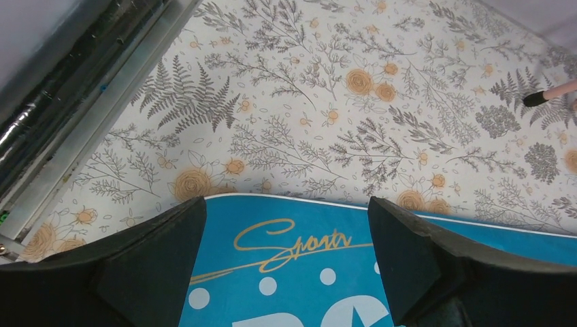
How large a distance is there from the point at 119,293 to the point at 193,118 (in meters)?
0.311

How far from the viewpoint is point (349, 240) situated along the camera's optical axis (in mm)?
334

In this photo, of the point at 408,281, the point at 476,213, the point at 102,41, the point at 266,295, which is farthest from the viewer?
the point at 476,213

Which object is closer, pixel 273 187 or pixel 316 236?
pixel 316 236

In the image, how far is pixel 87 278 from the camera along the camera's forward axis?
0.064 metres

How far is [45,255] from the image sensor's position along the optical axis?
309 millimetres

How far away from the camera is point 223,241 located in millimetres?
315

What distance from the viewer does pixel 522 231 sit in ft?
1.241

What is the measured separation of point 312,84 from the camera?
1.307ft

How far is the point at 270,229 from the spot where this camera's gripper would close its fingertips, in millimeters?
184

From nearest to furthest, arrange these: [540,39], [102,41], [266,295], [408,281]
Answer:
[408,281] → [266,295] → [102,41] → [540,39]

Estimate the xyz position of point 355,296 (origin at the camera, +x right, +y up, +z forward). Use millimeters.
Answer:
(73, -143, 322)

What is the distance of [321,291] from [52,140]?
345mm

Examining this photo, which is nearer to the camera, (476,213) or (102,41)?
(102,41)

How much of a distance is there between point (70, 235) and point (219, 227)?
164 mm

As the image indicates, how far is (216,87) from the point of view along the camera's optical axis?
0.376 meters

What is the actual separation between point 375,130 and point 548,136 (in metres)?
0.284

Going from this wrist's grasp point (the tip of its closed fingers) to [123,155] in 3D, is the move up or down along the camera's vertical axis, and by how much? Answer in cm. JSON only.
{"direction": "up", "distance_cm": 3.2}

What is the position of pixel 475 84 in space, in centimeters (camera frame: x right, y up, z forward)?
(28.3, 12.5, 44.2)

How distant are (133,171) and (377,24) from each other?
1.295ft

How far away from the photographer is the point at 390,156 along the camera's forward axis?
0.395 metres

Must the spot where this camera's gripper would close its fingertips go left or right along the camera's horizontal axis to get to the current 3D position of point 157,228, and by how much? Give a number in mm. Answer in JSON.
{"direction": "left", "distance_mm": 42}

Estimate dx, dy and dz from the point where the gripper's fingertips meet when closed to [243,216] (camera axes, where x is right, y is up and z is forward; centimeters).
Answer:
(-4.9, -3.7, 17.5)

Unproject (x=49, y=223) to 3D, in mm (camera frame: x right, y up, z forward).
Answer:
(-263, -62, 316)

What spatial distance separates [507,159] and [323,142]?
27.8cm

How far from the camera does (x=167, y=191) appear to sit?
34.1 cm

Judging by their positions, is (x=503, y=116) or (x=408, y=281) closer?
(x=408, y=281)
